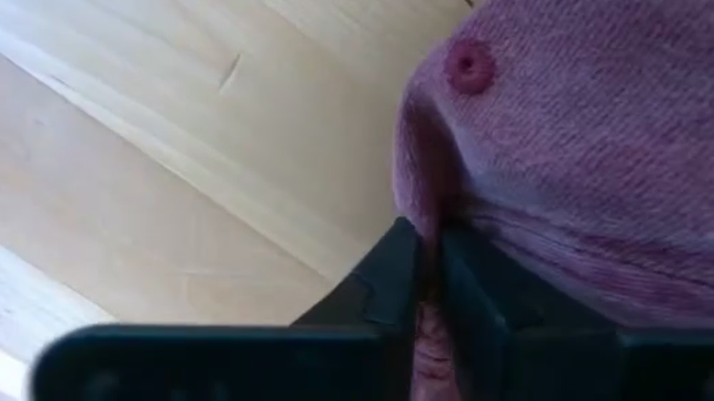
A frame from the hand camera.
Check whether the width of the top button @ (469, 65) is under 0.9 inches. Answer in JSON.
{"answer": true}

